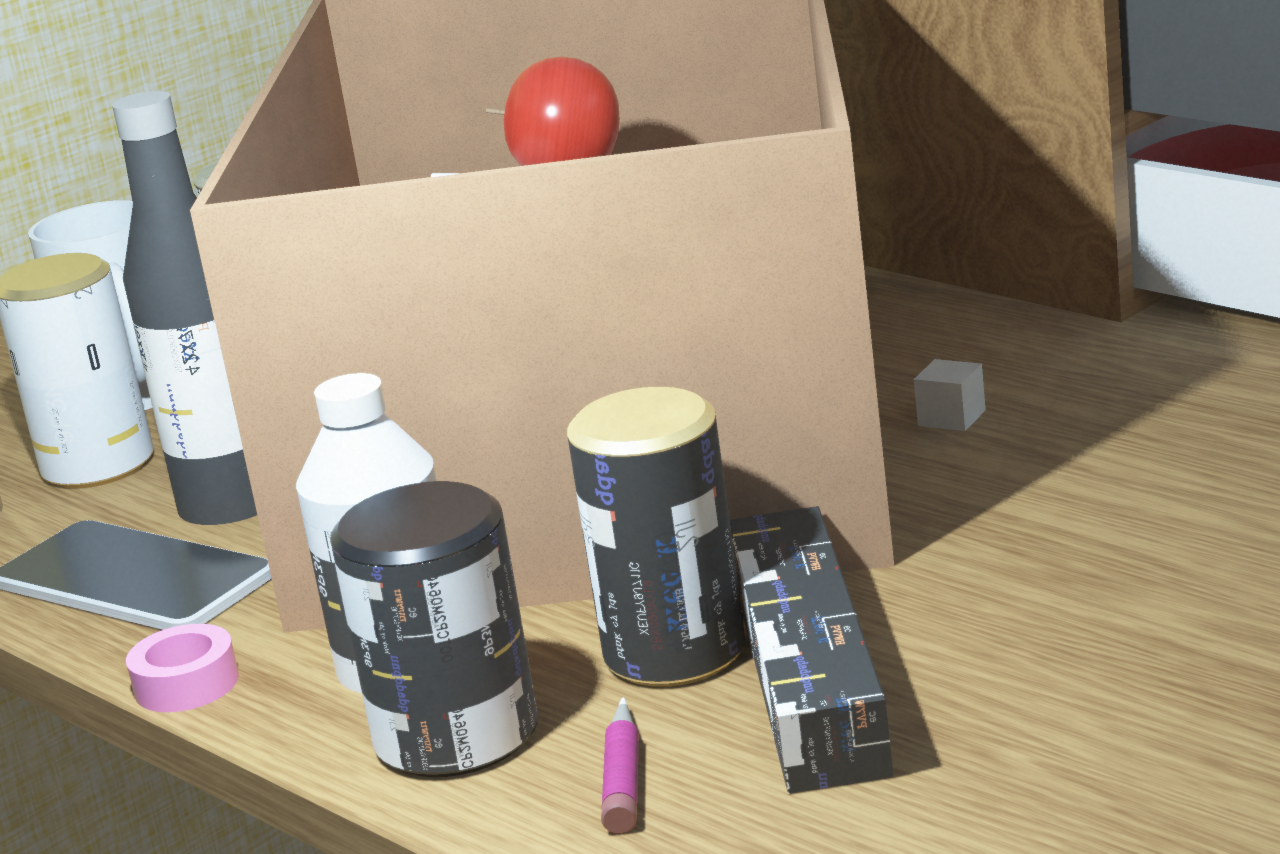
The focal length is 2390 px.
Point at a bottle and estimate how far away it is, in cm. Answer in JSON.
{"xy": [178, 321], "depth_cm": 125.1}
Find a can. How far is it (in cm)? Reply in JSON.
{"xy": [435, 627], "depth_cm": 99.8}
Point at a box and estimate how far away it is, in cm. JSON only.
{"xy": [810, 653], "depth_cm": 100.9}
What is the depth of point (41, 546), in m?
1.284
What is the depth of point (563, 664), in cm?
110.8
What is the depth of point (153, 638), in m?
1.145
